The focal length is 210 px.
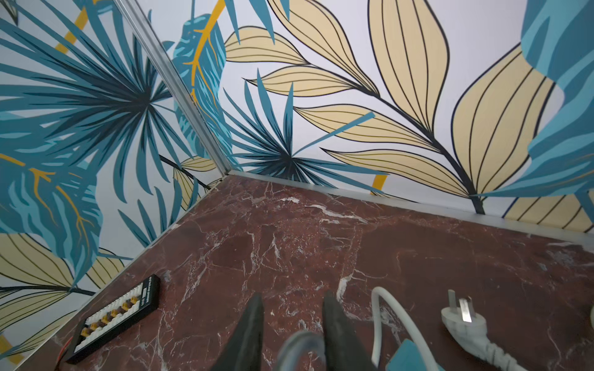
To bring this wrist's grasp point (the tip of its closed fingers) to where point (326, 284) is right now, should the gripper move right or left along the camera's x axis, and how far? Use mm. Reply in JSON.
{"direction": "right", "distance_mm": 49}

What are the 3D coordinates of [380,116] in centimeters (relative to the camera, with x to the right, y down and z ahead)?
(13.9, -9.7, 32.7)

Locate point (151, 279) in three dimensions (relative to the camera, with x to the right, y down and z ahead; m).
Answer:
(-0.270, 0.175, 0.400)

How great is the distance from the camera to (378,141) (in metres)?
0.352

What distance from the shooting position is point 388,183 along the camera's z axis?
0.390 m

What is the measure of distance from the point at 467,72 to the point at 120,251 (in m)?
0.776

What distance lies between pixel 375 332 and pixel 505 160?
0.260 m

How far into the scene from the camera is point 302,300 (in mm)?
295

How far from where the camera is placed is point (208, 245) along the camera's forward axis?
447 mm

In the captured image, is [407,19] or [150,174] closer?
[407,19]

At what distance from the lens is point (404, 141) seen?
1.074 feet

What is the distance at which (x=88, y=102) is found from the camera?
466mm

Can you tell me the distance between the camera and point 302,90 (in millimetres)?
379

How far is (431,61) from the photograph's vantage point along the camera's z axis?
254 millimetres

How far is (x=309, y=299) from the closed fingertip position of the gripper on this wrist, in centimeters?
22.4

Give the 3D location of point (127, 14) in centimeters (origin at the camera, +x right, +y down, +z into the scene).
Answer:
(-38.8, -37.1, 48.9)

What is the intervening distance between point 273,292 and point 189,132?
52.6 centimetres

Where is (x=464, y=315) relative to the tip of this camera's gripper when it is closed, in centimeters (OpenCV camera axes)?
(17.0, 7.2, 11.0)

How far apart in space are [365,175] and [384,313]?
22.6 cm

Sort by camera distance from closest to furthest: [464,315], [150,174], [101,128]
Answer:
[464,315] < [101,128] < [150,174]

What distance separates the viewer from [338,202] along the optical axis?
1.359 ft

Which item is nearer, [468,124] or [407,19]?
[407,19]

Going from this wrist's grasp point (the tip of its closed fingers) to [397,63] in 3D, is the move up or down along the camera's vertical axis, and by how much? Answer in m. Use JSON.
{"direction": "up", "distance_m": 0.197}

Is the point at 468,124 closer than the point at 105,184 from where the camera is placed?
Yes

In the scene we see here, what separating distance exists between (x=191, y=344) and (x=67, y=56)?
581mm

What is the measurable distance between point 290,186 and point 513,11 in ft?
1.352

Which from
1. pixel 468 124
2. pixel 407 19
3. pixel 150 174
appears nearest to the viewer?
pixel 407 19
